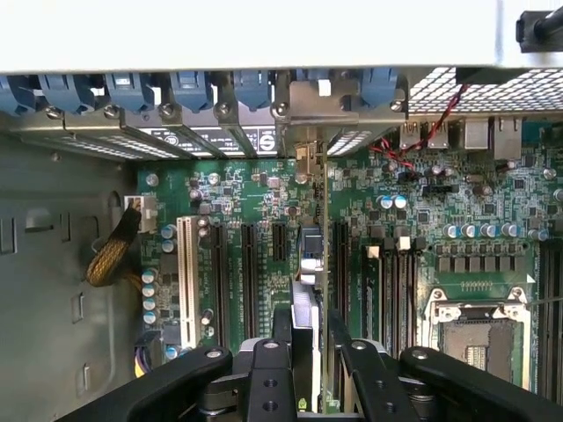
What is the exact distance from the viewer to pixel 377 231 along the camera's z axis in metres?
0.23

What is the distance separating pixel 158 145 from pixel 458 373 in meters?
0.15

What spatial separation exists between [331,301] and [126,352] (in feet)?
0.46

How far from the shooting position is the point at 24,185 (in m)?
0.14

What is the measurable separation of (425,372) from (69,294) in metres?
0.16

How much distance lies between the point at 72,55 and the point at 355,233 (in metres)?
0.19

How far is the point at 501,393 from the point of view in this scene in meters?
0.08

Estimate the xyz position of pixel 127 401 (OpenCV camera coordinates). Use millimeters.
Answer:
(-35, 42, 78)

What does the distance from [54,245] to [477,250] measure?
0.25 m

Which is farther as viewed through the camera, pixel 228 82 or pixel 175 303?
pixel 175 303

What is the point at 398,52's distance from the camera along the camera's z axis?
81 millimetres

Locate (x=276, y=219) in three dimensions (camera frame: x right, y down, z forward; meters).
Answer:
(-0.003, 0.003, 0.234)

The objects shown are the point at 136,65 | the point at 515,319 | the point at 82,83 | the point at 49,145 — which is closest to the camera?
the point at 136,65

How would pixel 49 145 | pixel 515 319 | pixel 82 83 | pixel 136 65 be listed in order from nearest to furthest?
pixel 136 65, pixel 82 83, pixel 49 145, pixel 515 319

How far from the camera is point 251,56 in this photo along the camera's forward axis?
0.264 feet

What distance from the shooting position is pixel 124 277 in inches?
8.66

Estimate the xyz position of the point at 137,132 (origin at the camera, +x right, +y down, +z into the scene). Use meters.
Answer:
(-0.056, -0.033, 0.136)

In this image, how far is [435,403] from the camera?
3.70 inches

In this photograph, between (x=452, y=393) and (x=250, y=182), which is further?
(x=250, y=182)

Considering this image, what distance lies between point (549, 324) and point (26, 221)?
0.31 metres

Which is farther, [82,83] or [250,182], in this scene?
[250,182]

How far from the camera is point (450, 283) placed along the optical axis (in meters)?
0.24

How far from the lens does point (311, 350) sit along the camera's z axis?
0.13 metres
